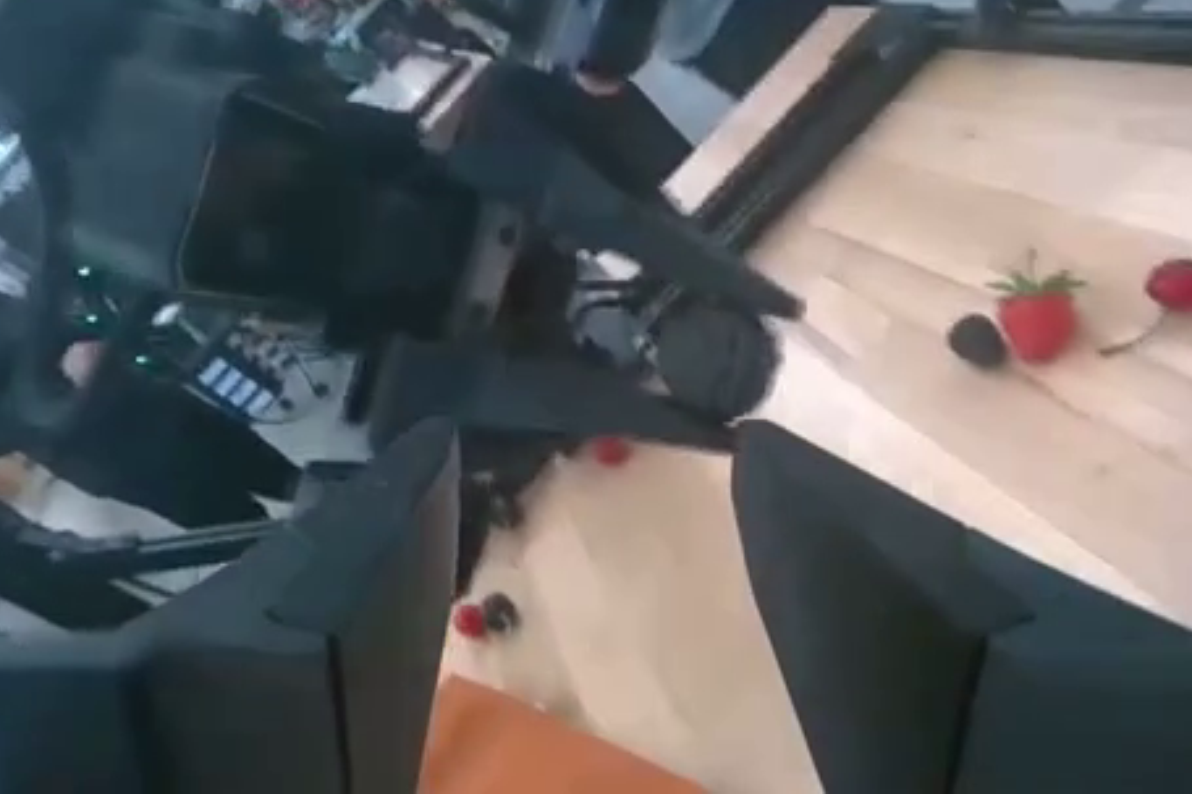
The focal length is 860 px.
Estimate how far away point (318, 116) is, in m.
0.195
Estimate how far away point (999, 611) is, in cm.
6.1
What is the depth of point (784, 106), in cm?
72.4
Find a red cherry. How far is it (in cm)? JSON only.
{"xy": [1182, 279], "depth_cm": 35.9}
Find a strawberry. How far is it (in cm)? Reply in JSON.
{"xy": [1038, 305], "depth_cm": 39.4}
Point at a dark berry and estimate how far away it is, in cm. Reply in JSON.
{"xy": [973, 336], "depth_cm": 42.1}
